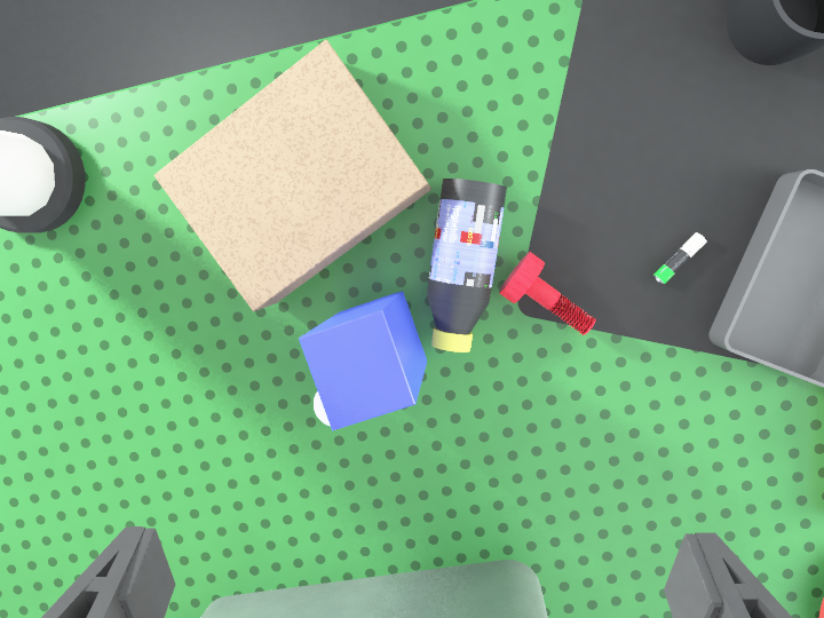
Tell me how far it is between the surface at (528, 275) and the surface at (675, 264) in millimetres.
116

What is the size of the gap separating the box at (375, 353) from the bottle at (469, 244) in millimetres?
10

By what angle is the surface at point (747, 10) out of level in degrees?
88

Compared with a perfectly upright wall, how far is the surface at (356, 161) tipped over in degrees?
90

